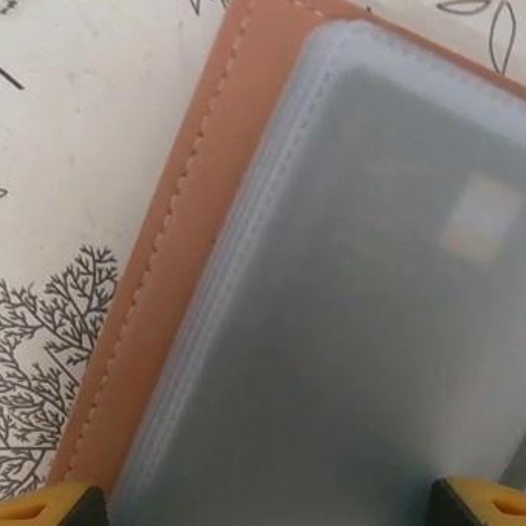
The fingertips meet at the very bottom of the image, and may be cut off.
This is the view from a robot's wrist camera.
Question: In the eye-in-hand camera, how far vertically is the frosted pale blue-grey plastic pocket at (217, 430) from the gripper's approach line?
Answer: Up by 0.5 in

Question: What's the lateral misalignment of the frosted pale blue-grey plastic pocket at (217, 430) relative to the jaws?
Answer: Left by 0.3 in

